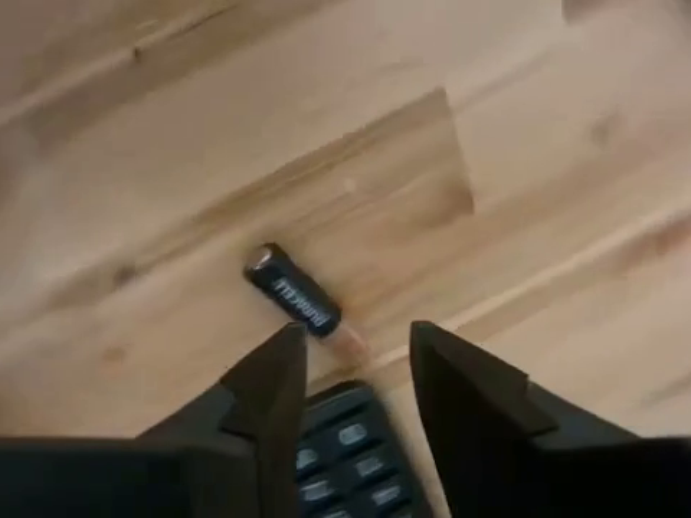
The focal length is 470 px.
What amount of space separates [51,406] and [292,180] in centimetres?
11.0

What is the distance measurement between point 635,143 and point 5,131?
7.90 inches

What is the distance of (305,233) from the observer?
0.15 meters

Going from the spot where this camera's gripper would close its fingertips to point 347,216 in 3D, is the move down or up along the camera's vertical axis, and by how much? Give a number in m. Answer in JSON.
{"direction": "up", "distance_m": 0.034}

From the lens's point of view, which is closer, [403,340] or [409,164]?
[409,164]

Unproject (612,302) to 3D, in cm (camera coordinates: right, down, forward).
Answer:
(11.9, 2.0, 21.2)

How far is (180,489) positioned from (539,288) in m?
0.18

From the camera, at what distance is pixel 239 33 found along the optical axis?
11.8 centimetres

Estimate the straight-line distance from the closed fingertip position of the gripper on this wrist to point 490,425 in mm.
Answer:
44

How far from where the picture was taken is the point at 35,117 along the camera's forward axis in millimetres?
112

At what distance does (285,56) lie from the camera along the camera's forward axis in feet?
0.41

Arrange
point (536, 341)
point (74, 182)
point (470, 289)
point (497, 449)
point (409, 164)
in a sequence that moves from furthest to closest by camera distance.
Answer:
point (536, 341) → point (470, 289) → point (409, 164) → point (74, 182) → point (497, 449)

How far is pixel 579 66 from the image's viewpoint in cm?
15.3

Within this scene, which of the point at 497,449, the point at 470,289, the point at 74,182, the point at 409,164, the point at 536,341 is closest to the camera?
the point at 497,449

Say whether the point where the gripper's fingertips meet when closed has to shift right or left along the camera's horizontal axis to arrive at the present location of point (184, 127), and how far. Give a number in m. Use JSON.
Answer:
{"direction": "left", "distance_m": 0.048}

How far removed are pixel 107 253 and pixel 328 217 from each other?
2.65 inches

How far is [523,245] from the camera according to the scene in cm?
18.0

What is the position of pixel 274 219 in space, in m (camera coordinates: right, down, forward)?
(-0.022, -0.012, 0.144)

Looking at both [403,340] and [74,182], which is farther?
[403,340]

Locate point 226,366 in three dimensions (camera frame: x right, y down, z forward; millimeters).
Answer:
(-42, 38, 163)

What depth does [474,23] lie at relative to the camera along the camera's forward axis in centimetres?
13.6

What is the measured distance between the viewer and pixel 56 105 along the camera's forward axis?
0.11m

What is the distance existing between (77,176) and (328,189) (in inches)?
2.79

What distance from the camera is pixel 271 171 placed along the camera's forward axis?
0.448 feet

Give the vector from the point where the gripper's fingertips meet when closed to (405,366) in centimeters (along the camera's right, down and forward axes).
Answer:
(1.9, 2.3, 8.0)

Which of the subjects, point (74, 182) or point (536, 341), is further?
point (536, 341)

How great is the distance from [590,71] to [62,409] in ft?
0.68
